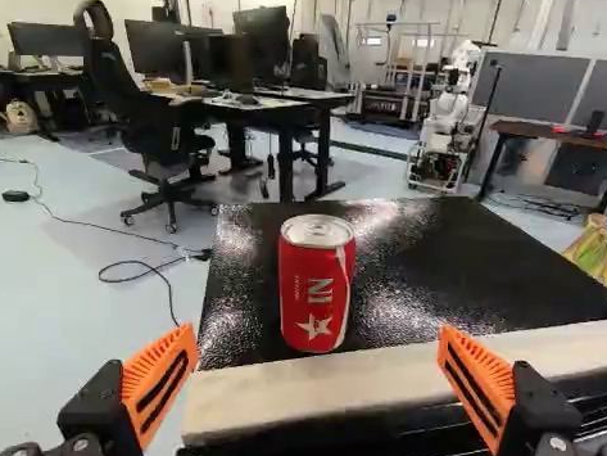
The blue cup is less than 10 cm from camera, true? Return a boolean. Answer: No blue cup in view, so I can't say.
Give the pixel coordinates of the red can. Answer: [317, 285]
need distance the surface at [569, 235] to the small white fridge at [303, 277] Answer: I can't spot any small white fridge.
